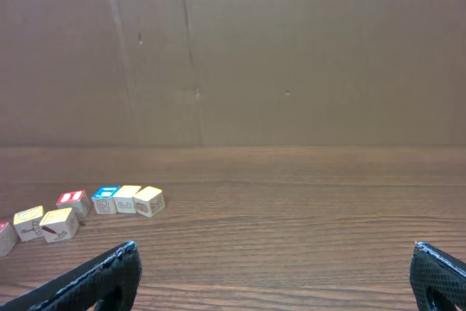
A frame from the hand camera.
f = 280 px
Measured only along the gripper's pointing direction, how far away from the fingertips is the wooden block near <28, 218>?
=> 21.7 cm
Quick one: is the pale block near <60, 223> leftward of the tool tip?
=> yep
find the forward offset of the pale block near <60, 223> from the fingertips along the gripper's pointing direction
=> 21.3 cm
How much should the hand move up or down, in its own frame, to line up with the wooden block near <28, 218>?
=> down 15.3 cm
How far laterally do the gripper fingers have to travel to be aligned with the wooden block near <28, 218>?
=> left 31.9 cm
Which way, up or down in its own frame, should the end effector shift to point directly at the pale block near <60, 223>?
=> down
